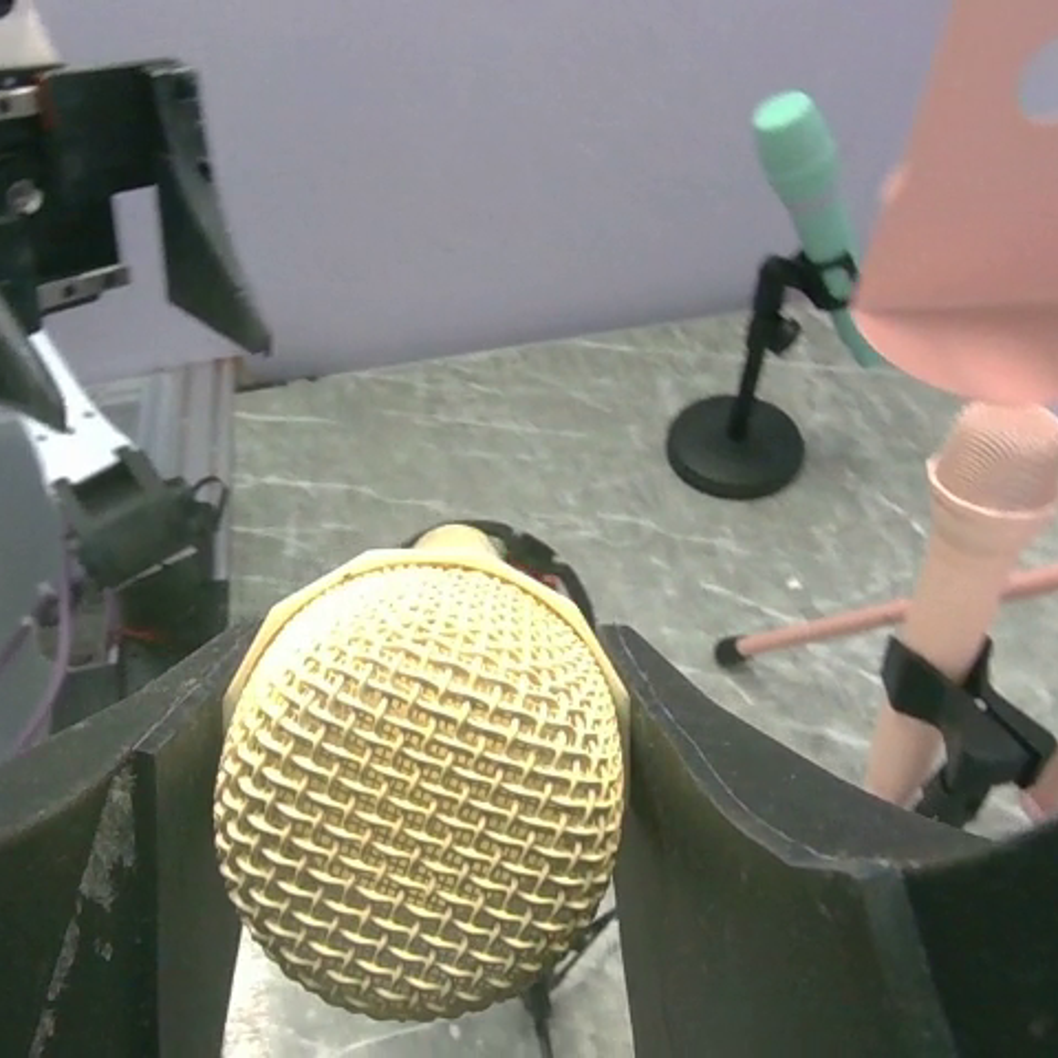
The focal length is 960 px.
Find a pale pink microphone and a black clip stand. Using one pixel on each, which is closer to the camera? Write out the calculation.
Pale pink microphone: pixel (995, 468), depth ≈ 36.3 cm
Black clip stand: pixel (737, 441), depth ≈ 80.8 cm
Depths: 36.3 < 80.8
Closer to the camera: pale pink microphone
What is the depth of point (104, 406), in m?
0.919
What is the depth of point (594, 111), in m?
0.812
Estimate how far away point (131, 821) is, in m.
0.085
